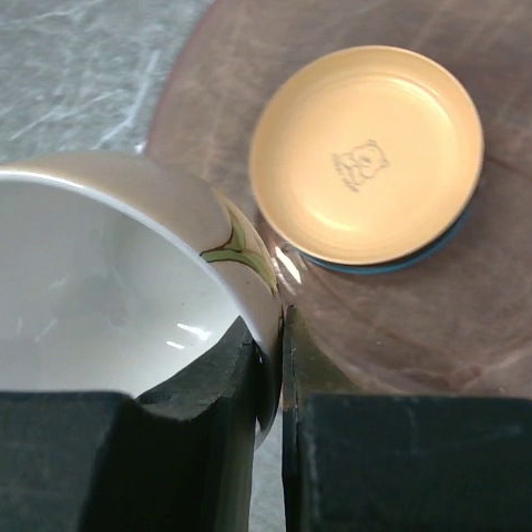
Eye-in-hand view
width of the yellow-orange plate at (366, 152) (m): 0.20
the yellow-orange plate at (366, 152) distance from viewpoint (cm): 40
